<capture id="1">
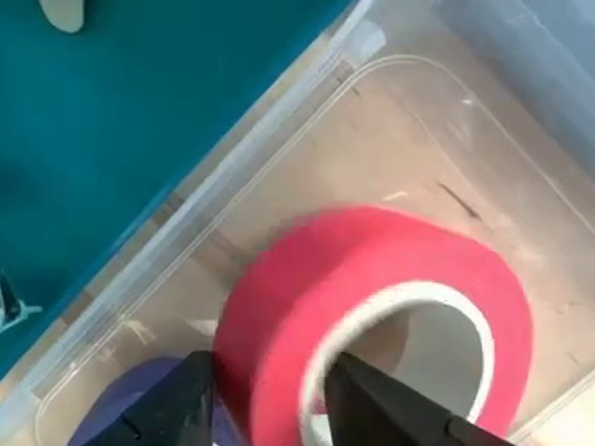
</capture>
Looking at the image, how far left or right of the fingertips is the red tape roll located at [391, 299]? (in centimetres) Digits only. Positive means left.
-2.0
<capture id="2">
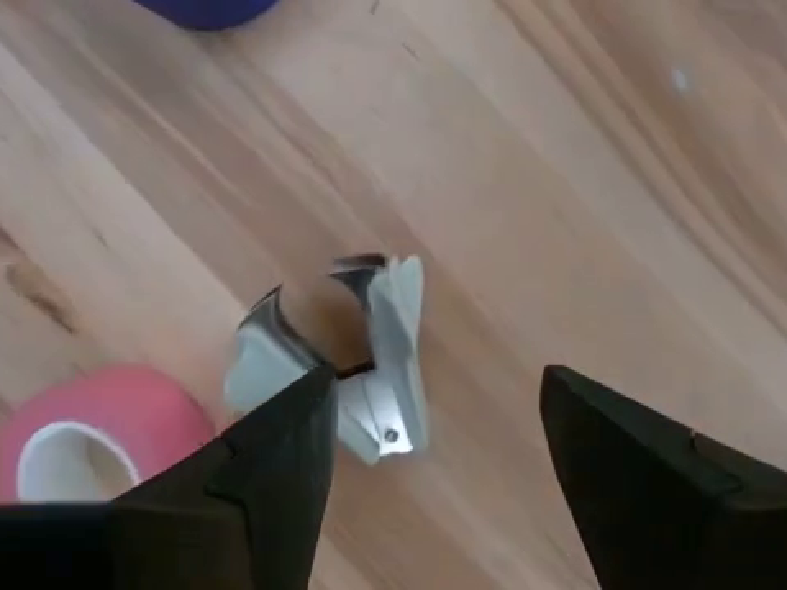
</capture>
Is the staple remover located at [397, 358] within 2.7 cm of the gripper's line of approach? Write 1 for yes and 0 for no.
1
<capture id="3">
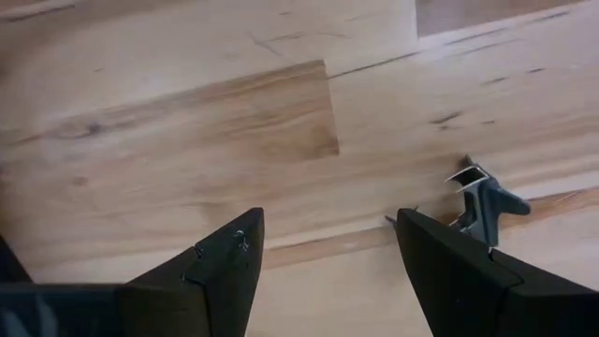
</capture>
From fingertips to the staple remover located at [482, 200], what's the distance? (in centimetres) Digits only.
7.4
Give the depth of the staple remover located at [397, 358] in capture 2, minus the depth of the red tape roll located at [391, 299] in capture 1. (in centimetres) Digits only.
3.5
